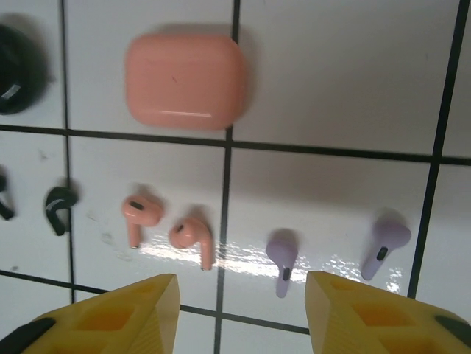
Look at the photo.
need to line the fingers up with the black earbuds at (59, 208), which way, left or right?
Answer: left
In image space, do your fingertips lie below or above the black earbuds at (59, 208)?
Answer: below
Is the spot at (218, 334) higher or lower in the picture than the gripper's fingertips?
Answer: lower
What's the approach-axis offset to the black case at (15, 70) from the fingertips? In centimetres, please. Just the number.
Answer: 10
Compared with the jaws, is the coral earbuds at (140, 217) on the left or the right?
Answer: left
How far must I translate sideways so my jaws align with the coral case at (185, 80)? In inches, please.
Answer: left 1
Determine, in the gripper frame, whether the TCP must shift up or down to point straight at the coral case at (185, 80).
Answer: up
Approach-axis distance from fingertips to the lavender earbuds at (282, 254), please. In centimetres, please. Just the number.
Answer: 5
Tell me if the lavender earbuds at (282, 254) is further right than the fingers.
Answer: yes
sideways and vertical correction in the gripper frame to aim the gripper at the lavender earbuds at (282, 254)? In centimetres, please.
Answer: right 2, then down 3
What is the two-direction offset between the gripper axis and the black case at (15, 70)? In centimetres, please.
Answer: left 13, then up 6
